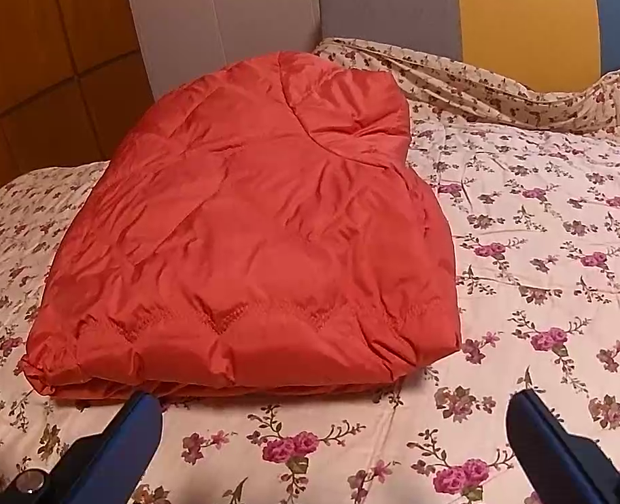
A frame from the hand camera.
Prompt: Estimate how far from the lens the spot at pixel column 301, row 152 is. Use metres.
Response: 0.277 m

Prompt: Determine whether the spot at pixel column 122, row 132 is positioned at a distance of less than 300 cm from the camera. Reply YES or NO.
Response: YES

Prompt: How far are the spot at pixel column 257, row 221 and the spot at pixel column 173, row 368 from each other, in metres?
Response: 0.093 m

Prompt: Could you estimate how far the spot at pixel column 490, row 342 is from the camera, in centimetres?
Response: 26.3 cm

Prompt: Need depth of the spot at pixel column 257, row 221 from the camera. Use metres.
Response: 0.235 m

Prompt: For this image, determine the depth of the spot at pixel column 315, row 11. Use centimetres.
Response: 132.3 cm

